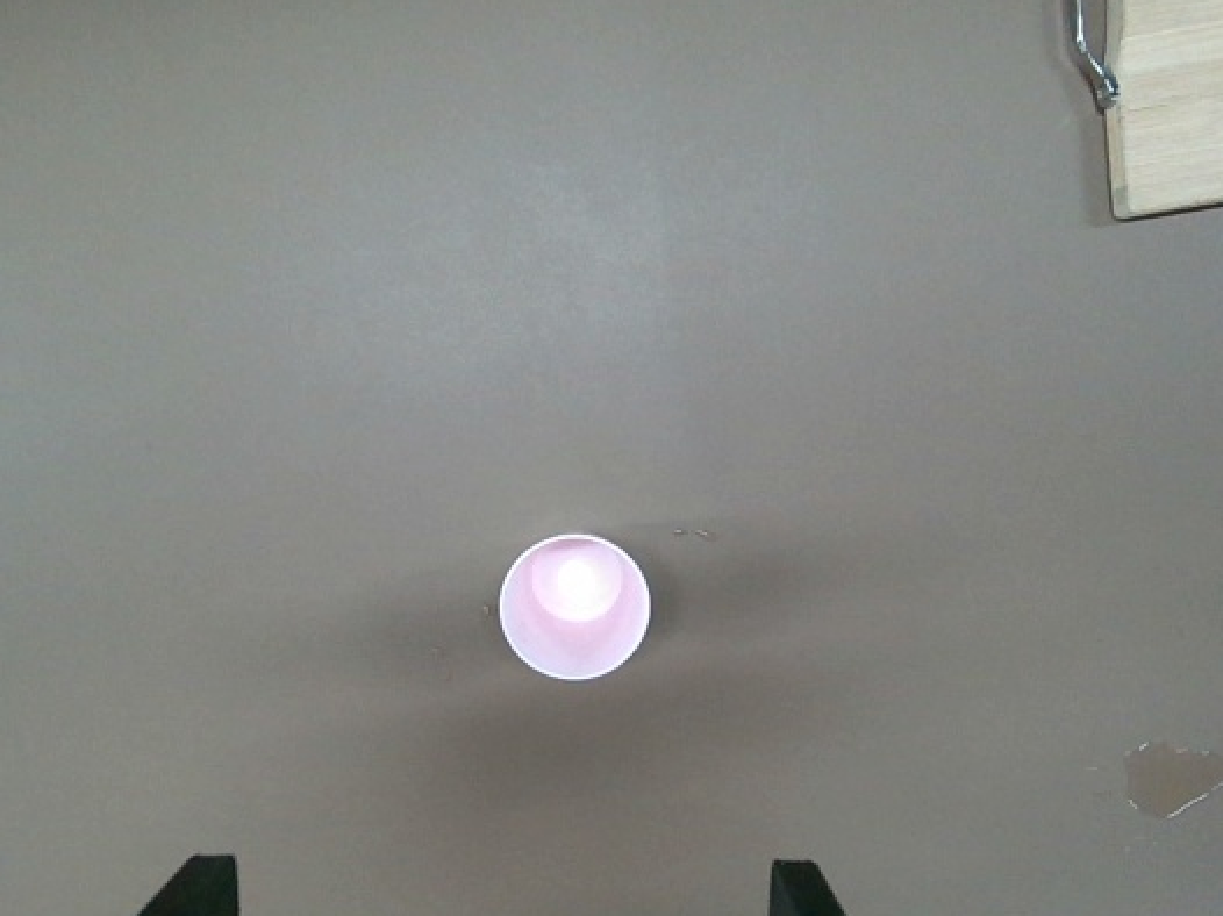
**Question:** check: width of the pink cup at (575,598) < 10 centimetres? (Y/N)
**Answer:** Y

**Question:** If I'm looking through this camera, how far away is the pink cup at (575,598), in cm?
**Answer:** Close to 54 centimetres.

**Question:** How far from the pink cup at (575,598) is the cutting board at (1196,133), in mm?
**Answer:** 435 millimetres

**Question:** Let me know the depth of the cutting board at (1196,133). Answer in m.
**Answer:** Maybe 0.50 metres.

